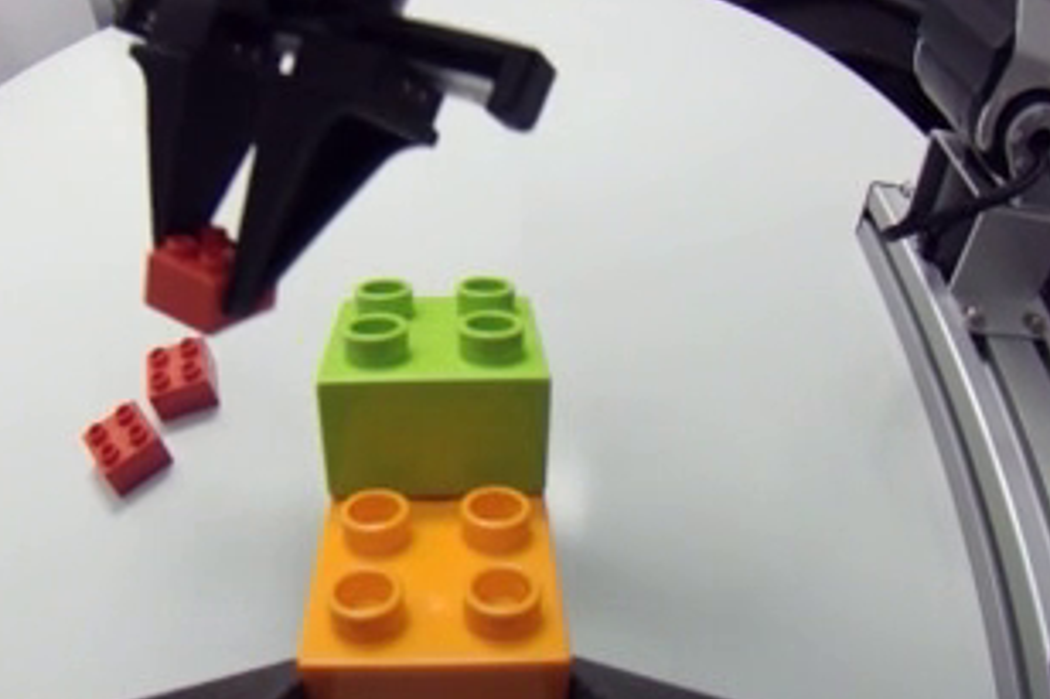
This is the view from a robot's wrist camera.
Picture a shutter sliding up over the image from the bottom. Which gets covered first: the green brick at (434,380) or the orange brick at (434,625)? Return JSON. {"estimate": "the orange brick"}
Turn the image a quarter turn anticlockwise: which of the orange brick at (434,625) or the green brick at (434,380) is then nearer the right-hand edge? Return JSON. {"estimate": "the orange brick"}
